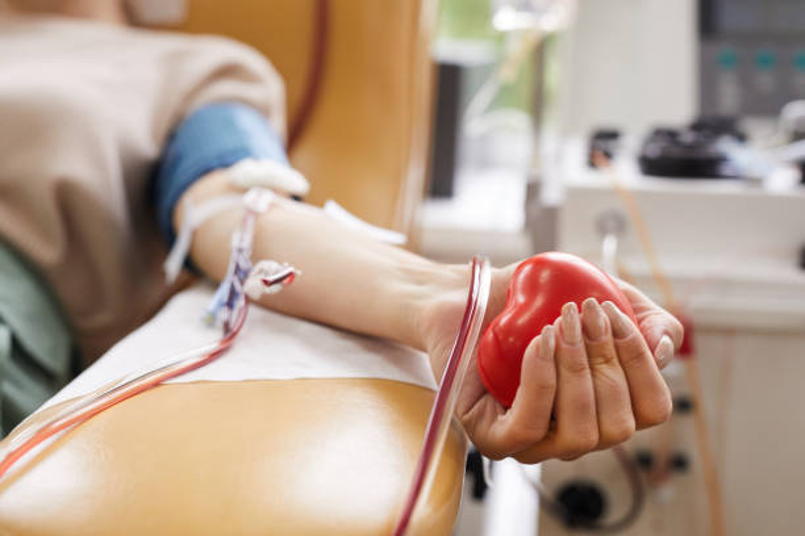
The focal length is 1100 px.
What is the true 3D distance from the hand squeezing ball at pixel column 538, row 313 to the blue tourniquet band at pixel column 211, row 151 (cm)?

31

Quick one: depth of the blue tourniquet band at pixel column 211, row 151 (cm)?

73

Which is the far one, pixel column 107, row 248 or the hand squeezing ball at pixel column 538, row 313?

pixel column 107, row 248

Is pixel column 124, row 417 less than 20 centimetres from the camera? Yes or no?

No

